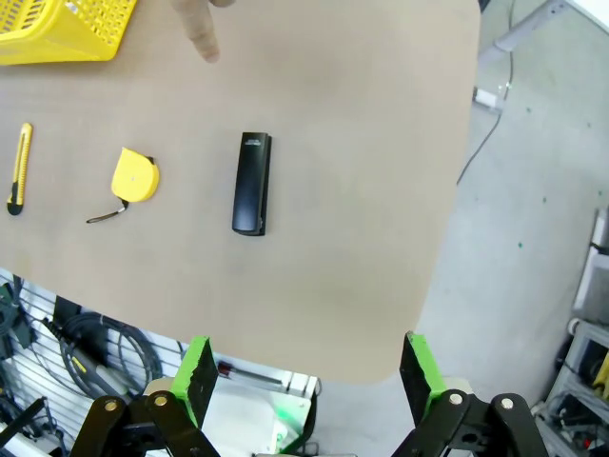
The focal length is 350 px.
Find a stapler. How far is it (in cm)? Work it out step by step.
Location: (252, 183)
Endpoints: (248, 235), (255, 133)
Size in pixels = √((255 − 248)² + (235 − 133)²) = 102 px
True size ≈ 11.2 cm
Depth = focal length × true size / size in pixels = 350 × 11.2 / 102 = 38.4 cm
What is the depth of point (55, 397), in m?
0.605
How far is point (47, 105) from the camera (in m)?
0.393
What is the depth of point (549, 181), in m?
1.287
